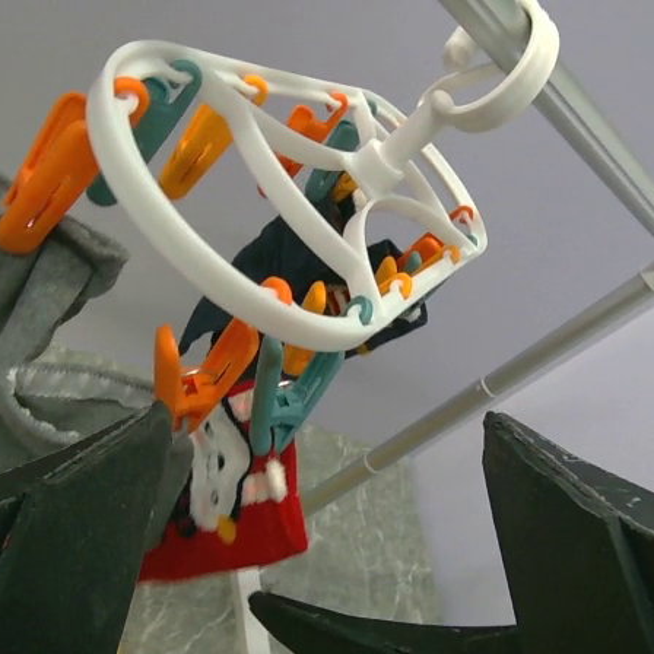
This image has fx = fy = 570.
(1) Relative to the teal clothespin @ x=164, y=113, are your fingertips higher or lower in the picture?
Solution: lower
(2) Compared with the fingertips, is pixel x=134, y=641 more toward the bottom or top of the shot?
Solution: bottom
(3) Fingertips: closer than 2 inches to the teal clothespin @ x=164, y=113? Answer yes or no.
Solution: no
